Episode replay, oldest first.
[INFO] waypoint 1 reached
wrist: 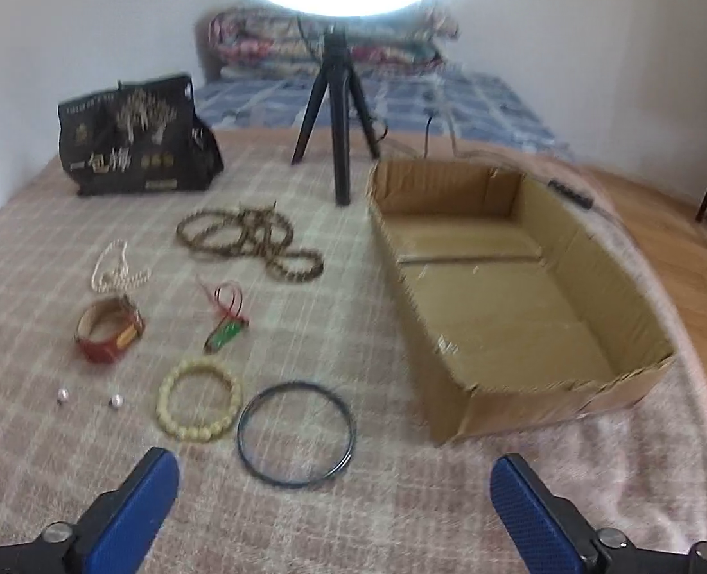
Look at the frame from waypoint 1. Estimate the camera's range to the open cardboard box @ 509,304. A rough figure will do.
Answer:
30 cm.
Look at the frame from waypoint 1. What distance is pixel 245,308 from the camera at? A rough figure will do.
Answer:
29 cm.
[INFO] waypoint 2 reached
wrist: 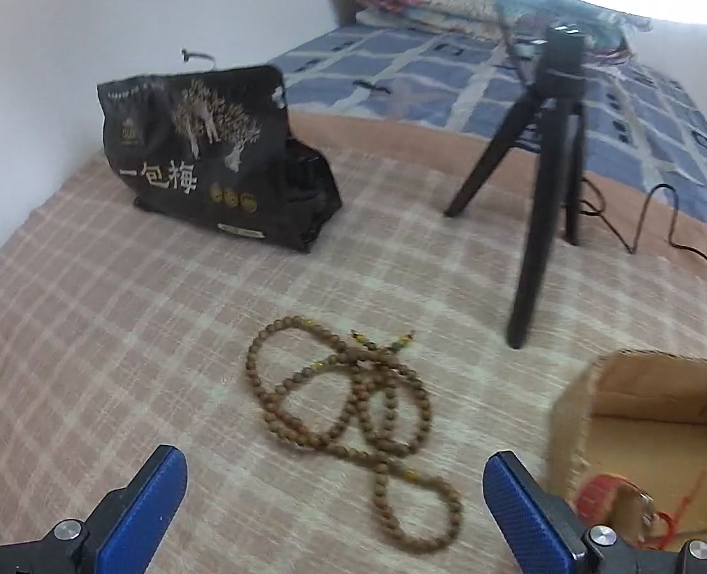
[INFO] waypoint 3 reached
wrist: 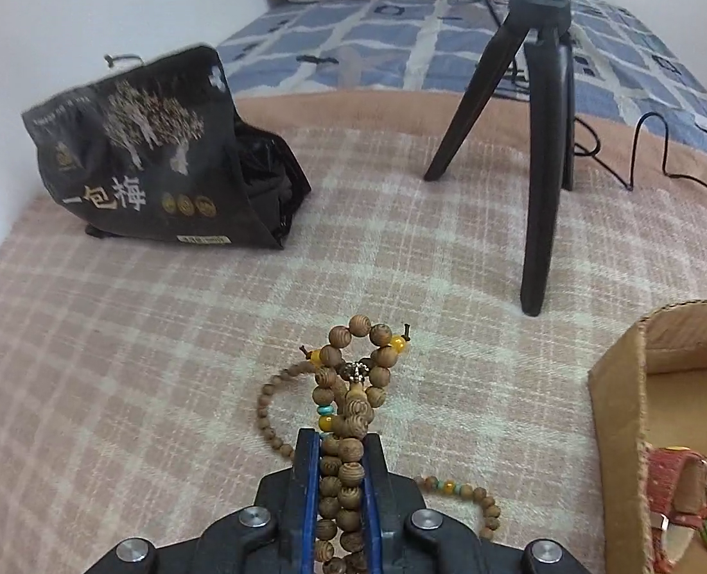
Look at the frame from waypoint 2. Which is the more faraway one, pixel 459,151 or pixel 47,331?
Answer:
Pixel 459,151.
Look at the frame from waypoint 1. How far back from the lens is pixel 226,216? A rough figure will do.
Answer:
39 cm.
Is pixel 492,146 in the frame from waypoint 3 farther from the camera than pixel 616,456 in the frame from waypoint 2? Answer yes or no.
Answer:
Yes.
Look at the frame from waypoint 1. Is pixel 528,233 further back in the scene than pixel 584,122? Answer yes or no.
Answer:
No.
